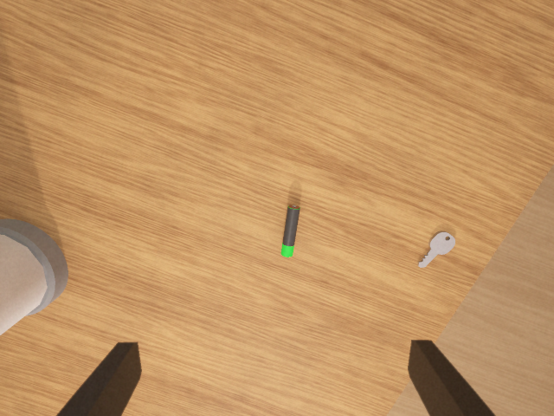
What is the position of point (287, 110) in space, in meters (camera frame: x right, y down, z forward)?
(0.008, -0.075, 0.240)

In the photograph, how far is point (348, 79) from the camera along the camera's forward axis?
23.2 cm

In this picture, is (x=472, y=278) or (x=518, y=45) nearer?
(x=518, y=45)

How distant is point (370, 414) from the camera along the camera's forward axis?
1.077ft

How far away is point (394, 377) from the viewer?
312 mm

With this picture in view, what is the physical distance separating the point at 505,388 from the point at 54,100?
1.490 m

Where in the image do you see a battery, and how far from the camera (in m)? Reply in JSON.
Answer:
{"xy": [290, 230], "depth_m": 0.259}

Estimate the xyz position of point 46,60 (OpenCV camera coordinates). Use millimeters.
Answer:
(-175, -112, 238)

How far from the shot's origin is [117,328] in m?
0.310

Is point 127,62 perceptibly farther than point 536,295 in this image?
No

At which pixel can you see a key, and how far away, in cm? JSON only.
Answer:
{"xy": [437, 247], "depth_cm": 26.5}

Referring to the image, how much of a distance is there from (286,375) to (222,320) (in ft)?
0.294

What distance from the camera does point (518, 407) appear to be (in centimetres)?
112.7

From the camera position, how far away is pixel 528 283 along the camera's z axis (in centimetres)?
97.8

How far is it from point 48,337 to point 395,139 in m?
0.381

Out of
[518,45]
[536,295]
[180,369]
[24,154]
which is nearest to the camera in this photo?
[518,45]

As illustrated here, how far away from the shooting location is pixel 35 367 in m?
0.330

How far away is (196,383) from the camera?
0.327 m

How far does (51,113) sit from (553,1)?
374 millimetres
